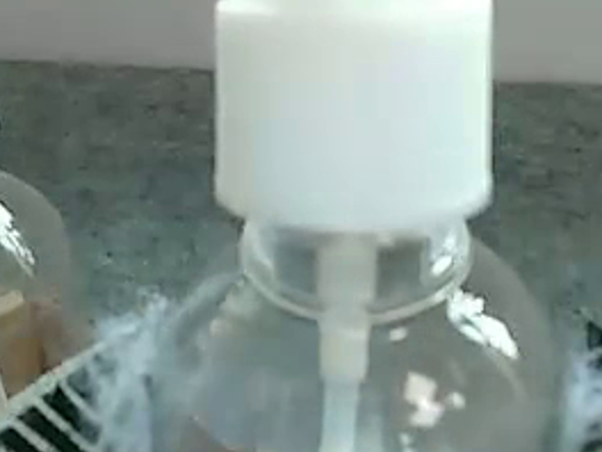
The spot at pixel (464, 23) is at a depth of 8 cm.
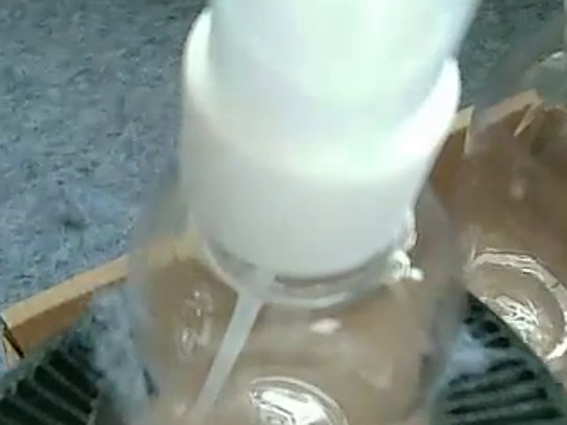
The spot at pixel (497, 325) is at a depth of 11 cm.
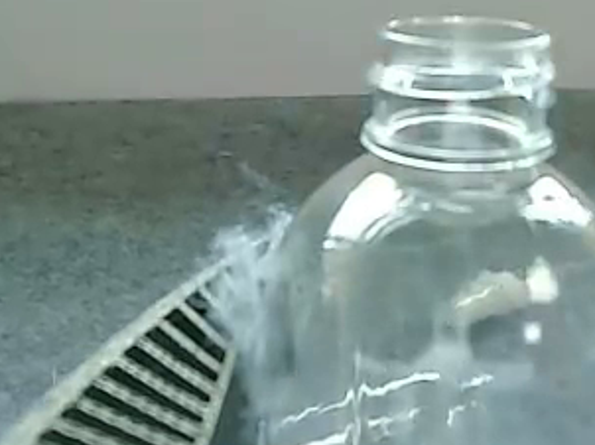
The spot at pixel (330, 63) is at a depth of 49 cm.
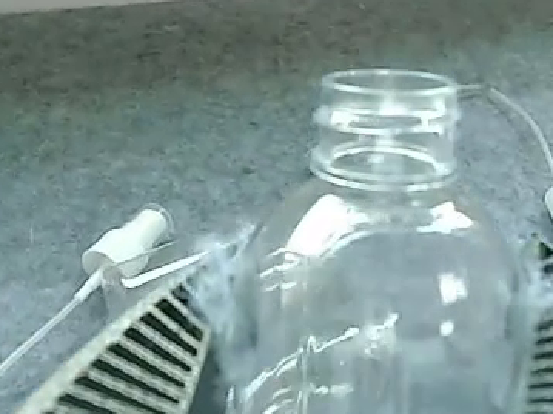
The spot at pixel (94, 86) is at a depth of 41 cm.
